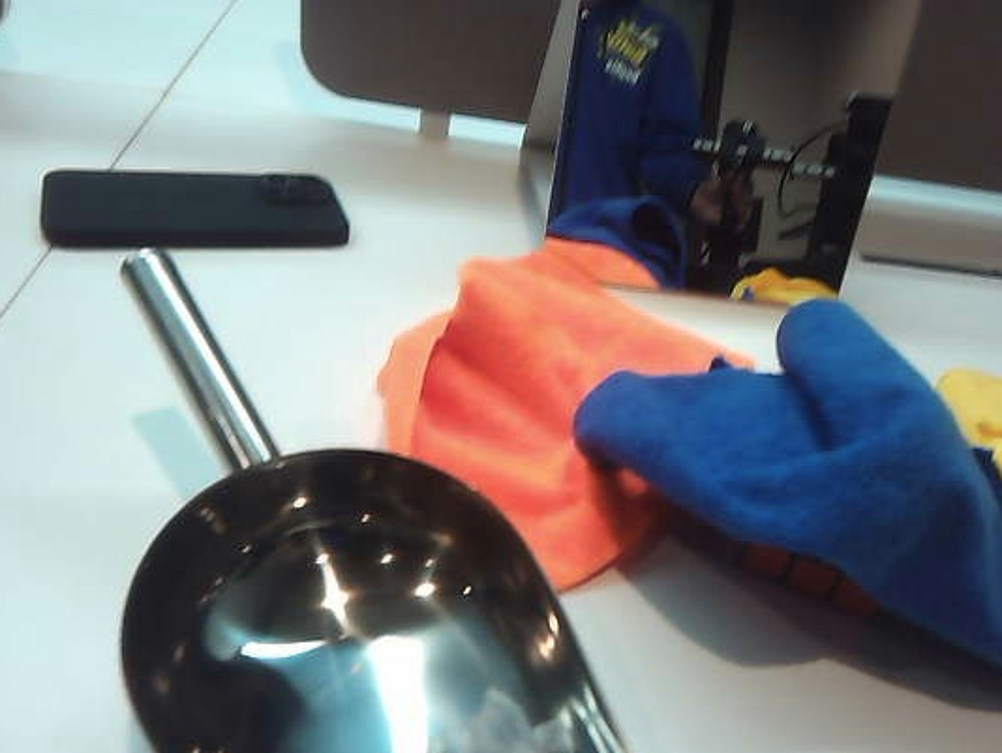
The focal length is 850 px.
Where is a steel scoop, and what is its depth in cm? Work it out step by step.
Pixel: (366, 699)
Edge pixels: (130, 696), (505, 522)
Apparent size = sqrt((505 - 130)**2 + (696 - 522)**2) = 413 px
Physical size ~ 11.6 cm
Distance from the camera = focal length * physical size / apparent size = 850 * 11.6 / 413 = 23.9 cm
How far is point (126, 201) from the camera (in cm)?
48.4
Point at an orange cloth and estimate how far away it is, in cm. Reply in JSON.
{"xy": [483, 385], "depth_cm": 38.7}
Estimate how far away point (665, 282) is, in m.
0.54
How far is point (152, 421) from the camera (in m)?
0.36
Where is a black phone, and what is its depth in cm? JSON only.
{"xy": [94, 207], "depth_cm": 47.3}
